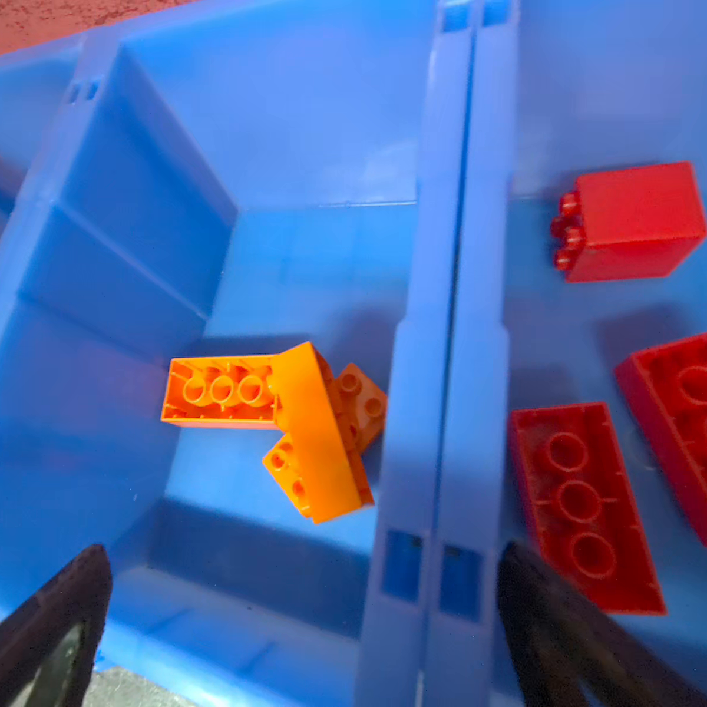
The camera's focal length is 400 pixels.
**Question:** My fingers vs the red lego located at (x=577, y=496): how far apart, left to right?
**Answer:** Right by 10.2 centimeters

**Question:** gripper pushed 10 centimeters where it points... still short of the red lego located at (x=577, y=496)?
**Answer:** Nope

